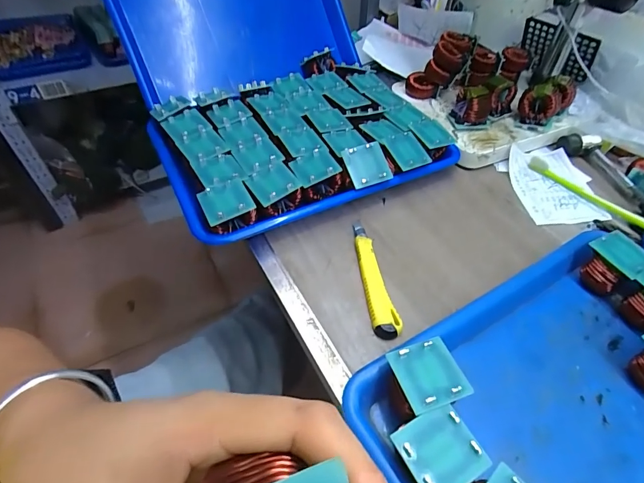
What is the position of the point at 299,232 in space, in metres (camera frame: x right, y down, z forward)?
(-0.024, -0.009, 0.423)

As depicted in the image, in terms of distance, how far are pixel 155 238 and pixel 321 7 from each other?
1.051m

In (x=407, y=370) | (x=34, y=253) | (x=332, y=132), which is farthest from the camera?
(x=34, y=253)

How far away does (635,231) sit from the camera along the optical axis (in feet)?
1.398

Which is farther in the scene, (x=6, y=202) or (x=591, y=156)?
(x=6, y=202)

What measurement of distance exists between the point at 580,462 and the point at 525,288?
0.460 ft

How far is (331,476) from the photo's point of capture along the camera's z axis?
10.0 cm

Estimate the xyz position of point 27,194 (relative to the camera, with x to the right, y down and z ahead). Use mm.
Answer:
(-995, -160, 1378)

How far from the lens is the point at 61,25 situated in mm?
1353

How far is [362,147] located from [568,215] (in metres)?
0.262

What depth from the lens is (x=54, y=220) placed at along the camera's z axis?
1446 mm

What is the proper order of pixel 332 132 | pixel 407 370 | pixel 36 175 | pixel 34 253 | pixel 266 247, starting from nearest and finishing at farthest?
1. pixel 407 370
2. pixel 266 247
3. pixel 332 132
4. pixel 36 175
5. pixel 34 253

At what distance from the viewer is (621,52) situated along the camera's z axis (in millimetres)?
559

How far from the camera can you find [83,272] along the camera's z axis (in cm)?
150.3

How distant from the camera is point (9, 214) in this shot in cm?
141.5

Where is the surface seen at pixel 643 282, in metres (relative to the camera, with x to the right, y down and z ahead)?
(0.283, 0.036, 0.327)

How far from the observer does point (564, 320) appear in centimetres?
34.8

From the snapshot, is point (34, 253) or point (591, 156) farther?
point (34, 253)

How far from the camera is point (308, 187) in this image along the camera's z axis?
416mm

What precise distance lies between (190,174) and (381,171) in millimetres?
203

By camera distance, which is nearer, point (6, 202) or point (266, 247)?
point (266, 247)

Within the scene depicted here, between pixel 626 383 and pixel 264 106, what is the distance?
478 mm

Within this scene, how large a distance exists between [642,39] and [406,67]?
0.338m
